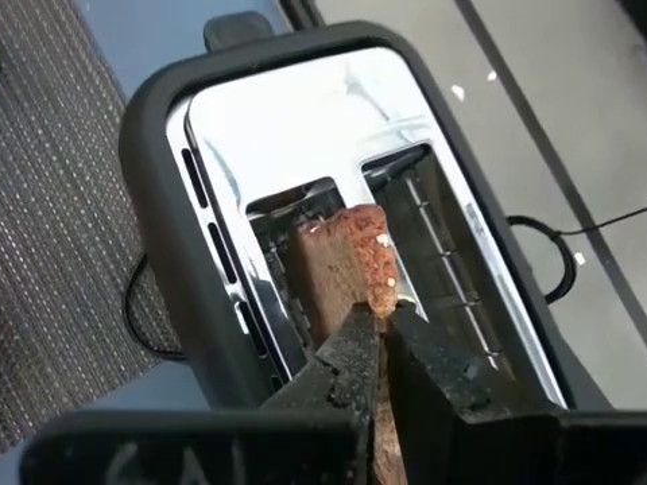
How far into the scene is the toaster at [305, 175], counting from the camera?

6.2 in

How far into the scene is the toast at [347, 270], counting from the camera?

4.4 in

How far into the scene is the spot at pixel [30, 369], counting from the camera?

10.8 in

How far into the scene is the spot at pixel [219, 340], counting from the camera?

5.7 in

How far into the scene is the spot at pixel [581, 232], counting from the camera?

59.4 in

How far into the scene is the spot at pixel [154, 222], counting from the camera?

6.1 in

